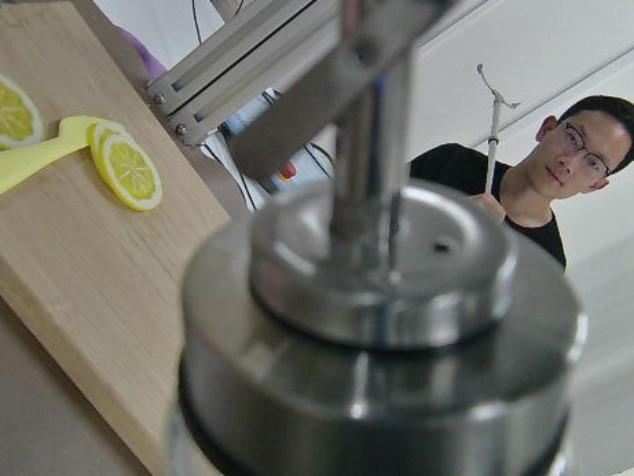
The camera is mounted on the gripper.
(1) I need the depth offset of the point at (x=619, y=24) relative to the point at (x=124, y=113), please. Round it.
Solution: Roughly 165 centimetres farther from the camera.
(2) How much farther than the point at (x=337, y=438) is the point at (x=545, y=191) from the camera? Round it.
Solution: The point at (x=545, y=191) is 137 centimetres farther back.
(3) If you measured from the camera, how much farther would the point at (x=125, y=240) be than the point at (x=62, y=341)? Round it.
Solution: About 8 centimetres further away.
